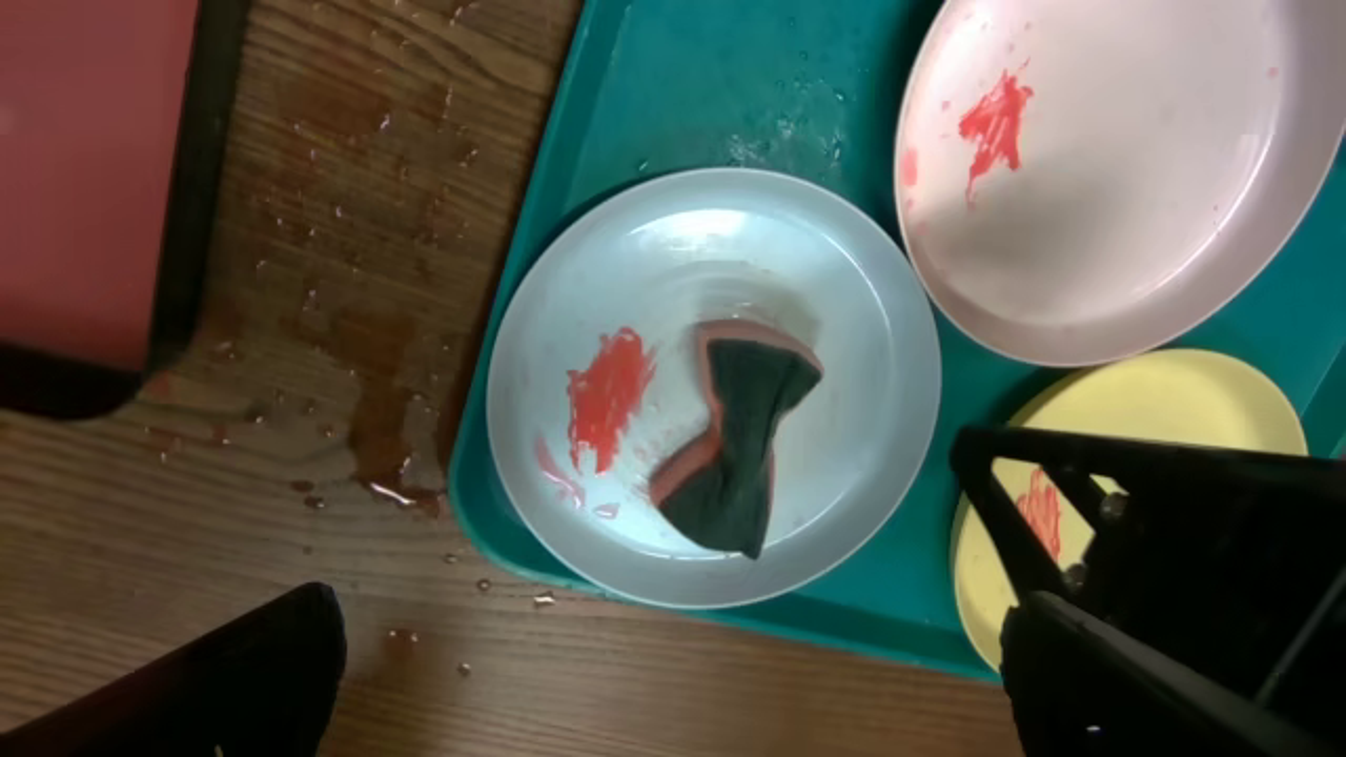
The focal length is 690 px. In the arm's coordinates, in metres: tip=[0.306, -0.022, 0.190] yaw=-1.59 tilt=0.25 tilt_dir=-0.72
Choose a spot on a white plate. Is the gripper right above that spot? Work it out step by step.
White plate: at (722, 242)
Going straight down, the gripper lands at: (595, 340)
Error right in the image ≈ 0.051 m
Error up in the image ≈ 0.039 m
Image right, in the arm's axes = (cos(yaw), sin(yaw)) = (cos(-1.59), sin(-1.59)) = (-0.019, -1.000)
Image up, in the arm's axes = (-sin(yaw), cos(yaw)) = (1.000, -0.019)
Move = error right × image right + error up × image up = 0.051 × (-0.019, -1.000) + 0.039 × (1.000, -0.019) = (0.038, -0.052) m
New position = tip + move = (0.306, -0.022) + (0.038, -0.052) = (0.344, -0.074) m
Length of the move = √(0.038² + (-0.052)²) = 0.064 m
Lined up (within 0.02 m)? 0.064 ≥ 0.02, so no
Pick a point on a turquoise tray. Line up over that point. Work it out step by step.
Turquoise tray: at (707, 83)
Going straight down, the gripper lands at: (595, 340)
Error right in the image ≈ 0.044 m
Error up in the image ≈ 0.099 m
Image right, in the arm's axes = (cos(yaw), sin(yaw)) = (cos(-1.59), sin(-1.59)) = (-0.019, -1.000)
Image up, in the arm's axes = (-sin(yaw), cos(yaw)) = (1.000, -0.019)
Move = error right × image right + error up × image up = 0.044 × (-0.019, -1.000) + 0.099 × (1.000, -0.019) = (0.098, -0.046) m
New position = tip + move = (0.306, -0.022) + (0.098, -0.046) = (0.404, -0.068) m
Length of the move = √(0.098² + (-0.046)²) = 0.108 m
Already lined up (within 0.02 m)? 0.108 ≥ 0.02, so no
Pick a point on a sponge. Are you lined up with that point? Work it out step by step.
Sponge: at (760, 366)
Going straight down, the gripper lands at: (595, 340)
Error right in the image ≈ 0.061 m
Error up in the image ≈ -0.007 m
Image right, in the arm's axes = (cos(yaw), sin(yaw)) = (cos(-1.59), sin(-1.59)) = (-0.019, -1.000)
Image up, in the arm's axes = (-sin(yaw), cos(yaw)) = (1.000, -0.019)
Move = error right × image right + error up × image up = 0.061 × (-0.019, -1.000) + (-0.007) × (1.000, -0.019) = (-0.008, -0.061) m
New position = tip + move = (0.306, -0.022) + (-0.008, -0.061) = (0.298, -0.083) m
Length of the move = √((-0.008)² + (-0.061)²) = 0.062 m
Lined up (within 0.02 m)? 0.062 ≥ 0.02, so no
